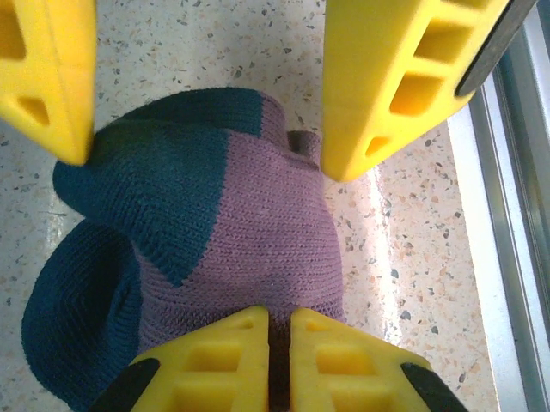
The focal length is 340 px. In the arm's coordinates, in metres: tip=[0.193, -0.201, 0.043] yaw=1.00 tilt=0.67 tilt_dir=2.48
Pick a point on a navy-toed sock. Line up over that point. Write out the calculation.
Navy-toed sock: at (223, 232)
Where the gripper would land: (273, 312)
Error right in the picture ≈ -0.014 m
Error up in the picture ≈ 0.024 m
Picture right, in the arm's axes = (cos(yaw), sin(yaw)) = (cos(1.00), sin(1.00)) = (0.540, 0.841)
Picture up, in the arm's axes = (-sin(yaw), cos(yaw)) = (-0.841, 0.540)
Move = error right * picture right + error up * picture up = -0.014 * (0.540, 0.841) + 0.024 * (-0.841, 0.540) = (-0.028, 0.001) m
New position = tip + move = (0.193, -0.201) + (-0.028, 0.001) = (0.165, -0.200) m
Length of the move = sqrt((-0.028)^2 + 0.001^2) = 0.028 m
Lined up before moving (within 0.02 m)? 0.028 >= 0.02, so no
